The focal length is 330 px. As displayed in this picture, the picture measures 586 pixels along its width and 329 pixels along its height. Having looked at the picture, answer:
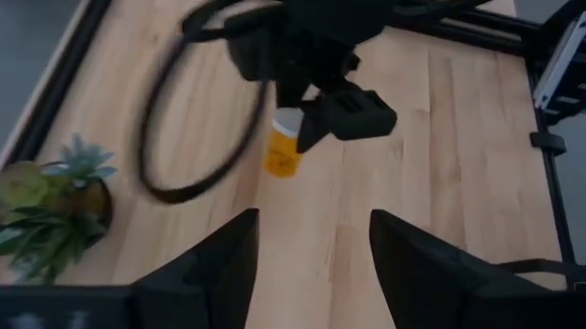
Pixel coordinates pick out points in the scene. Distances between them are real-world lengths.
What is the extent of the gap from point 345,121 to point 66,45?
436 mm

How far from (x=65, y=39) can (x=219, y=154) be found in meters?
0.276

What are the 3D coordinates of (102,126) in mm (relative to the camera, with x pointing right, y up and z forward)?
(-253, 50, 428)

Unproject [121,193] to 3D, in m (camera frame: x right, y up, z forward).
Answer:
(-0.213, -0.036, 0.398)

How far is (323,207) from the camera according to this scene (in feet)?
1.425

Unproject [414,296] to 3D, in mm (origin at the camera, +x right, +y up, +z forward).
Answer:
(30, -32, 79)

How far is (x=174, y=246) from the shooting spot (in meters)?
0.385

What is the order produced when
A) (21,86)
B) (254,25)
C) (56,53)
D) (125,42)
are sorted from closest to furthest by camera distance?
(254,25) < (56,53) < (125,42) < (21,86)

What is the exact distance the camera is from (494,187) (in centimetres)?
49.0

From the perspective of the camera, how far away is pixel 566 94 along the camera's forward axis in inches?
26.02

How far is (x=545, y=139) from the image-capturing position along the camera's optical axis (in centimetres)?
52.8

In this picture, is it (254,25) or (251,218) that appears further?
(254,25)

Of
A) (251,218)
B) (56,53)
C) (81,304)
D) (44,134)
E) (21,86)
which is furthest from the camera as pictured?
(21,86)

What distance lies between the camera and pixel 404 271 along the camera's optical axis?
0.275ft

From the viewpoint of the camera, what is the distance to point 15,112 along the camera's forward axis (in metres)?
1.255

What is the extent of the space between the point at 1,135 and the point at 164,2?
1142 millimetres

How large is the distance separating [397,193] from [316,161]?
12.4 centimetres

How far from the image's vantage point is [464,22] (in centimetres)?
60.5

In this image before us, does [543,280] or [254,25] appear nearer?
[254,25]

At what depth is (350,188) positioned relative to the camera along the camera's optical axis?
45.2 centimetres

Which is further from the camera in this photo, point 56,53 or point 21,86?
point 21,86

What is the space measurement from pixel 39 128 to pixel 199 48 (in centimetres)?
24.0

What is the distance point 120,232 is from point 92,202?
0.082m
